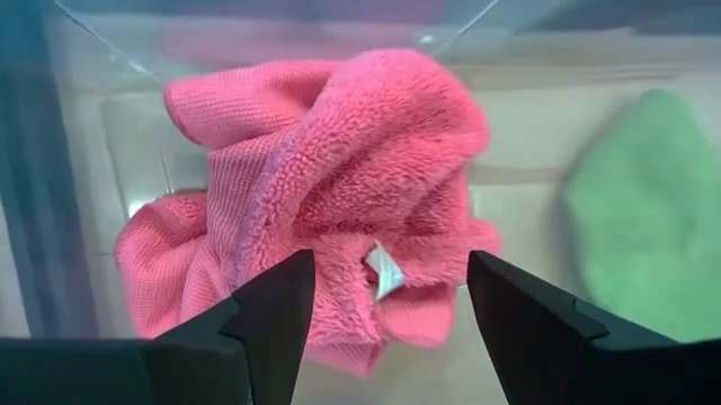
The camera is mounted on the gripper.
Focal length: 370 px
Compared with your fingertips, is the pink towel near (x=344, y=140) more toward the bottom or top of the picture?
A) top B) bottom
A
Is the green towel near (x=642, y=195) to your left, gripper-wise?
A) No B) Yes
A
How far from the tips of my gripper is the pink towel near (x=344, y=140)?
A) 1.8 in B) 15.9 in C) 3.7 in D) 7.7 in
A
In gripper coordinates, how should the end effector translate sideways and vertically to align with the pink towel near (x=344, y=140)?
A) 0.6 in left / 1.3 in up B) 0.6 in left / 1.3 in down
A
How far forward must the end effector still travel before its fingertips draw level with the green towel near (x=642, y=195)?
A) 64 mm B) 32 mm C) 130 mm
C
